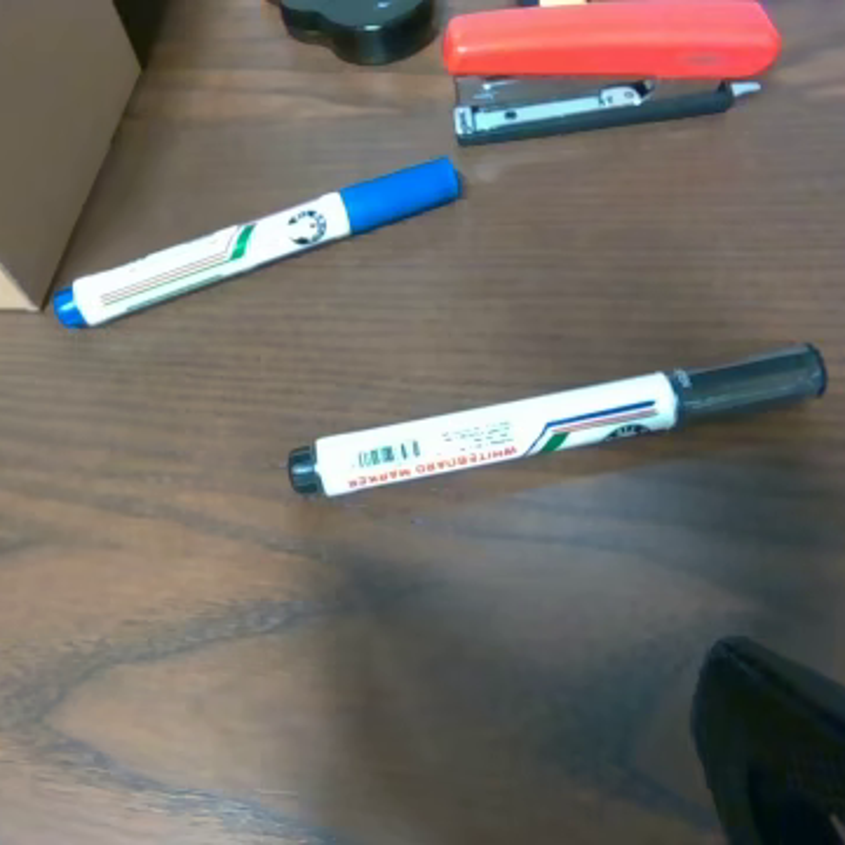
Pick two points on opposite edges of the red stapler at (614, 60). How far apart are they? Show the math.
Actual size ~ 9.9 cm
Endpoints: (456, 81), (780, 40)
Apparent size = sqrt((780 - 456)**2 + (81 - 40)**2) = 327 px
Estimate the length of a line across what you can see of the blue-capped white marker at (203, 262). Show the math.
Actual size ~ 13.8 cm
Endpoints: (58, 312), (458, 176)
Apparent size = sqrt((458 - 58)**2 + (312 - 176)**2) = 422 px
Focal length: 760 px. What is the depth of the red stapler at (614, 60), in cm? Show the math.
Distance from the camera = focal length * actual size / apparent size = 760 * 9.9 / 327 = 23.0 cm
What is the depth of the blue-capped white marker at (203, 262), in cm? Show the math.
Distance from the camera = focal length * actual size / apparent size = 760 * 13.8 / 422 = 24.9 cm
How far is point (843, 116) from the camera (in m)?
0.25
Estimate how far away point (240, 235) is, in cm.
24.7
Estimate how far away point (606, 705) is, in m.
0.17
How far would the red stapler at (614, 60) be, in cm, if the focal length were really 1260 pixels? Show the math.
Distance from the camera = focal length * actual size / apparent size = 1260 * 9.9 / 327 = 38.1 cm
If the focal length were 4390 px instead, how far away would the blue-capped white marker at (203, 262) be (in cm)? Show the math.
Distance from the camera = focal length * actual size / apparent size = 4390 * 13.8 / 422 = 143.6 cm
